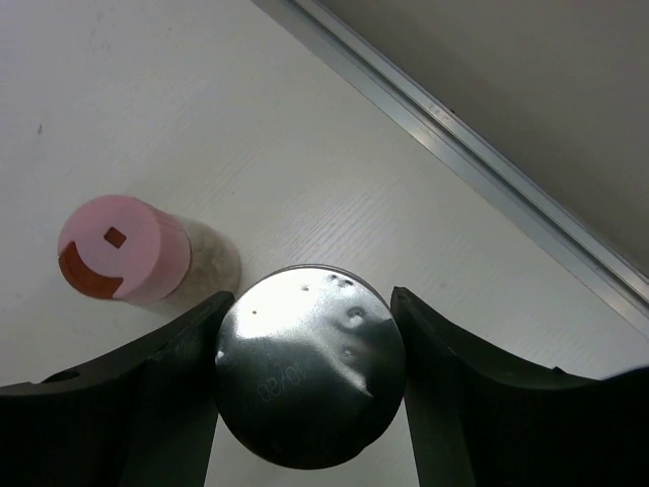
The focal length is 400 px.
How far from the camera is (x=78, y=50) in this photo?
1.025 feet

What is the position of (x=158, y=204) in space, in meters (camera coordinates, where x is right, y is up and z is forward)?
(-0.121, 0.031, 0.287)

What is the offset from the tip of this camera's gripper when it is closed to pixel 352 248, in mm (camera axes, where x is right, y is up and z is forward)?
(23, 19, 128)

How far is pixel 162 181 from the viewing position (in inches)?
11.42

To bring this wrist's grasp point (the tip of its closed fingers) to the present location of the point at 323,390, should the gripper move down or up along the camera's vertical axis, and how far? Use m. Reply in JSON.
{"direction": "down", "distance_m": 0.018}

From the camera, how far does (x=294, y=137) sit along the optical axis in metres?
0.292

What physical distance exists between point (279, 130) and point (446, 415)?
24.9cm

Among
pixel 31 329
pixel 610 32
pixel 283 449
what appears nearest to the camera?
pixel 283 449

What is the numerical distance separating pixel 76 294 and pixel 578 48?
0.349 meters

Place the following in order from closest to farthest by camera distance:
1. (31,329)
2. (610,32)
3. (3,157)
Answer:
(610,32), (31,329), (3,157)

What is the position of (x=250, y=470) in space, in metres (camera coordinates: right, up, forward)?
(-0.048, -0.144, 0.254)

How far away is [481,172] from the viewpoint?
295 mm

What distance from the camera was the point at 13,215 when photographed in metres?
0.289

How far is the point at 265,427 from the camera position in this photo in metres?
0.103

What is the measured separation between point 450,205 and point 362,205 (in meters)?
0.062

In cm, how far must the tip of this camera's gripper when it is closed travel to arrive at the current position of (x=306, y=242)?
13.2

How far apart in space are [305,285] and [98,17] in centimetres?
33.4

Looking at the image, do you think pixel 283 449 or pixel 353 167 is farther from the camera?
pixel 353 167

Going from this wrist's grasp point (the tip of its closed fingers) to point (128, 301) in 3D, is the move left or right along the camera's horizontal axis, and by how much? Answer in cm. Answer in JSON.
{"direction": "left", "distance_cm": 8.4}

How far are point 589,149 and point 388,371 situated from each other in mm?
241

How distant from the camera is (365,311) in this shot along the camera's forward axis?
0.362 ft

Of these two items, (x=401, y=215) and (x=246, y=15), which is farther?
(x=246, y=15)

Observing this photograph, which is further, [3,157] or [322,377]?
[3,157]

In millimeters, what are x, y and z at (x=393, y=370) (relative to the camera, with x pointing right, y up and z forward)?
(18, -33, 106)

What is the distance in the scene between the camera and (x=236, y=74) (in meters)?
0.303

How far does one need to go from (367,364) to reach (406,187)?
0.198 m

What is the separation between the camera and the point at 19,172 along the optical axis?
11.61 inches
